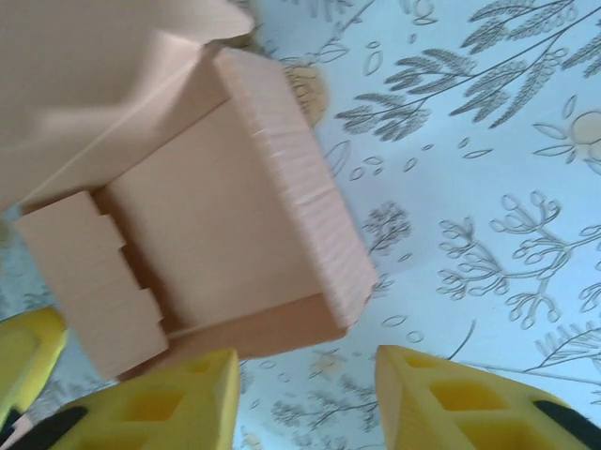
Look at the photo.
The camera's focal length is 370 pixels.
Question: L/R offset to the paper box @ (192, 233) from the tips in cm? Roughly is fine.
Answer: 6 cm to the left

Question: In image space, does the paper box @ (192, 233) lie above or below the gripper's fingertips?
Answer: above

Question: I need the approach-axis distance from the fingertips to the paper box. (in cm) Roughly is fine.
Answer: about 11 cm

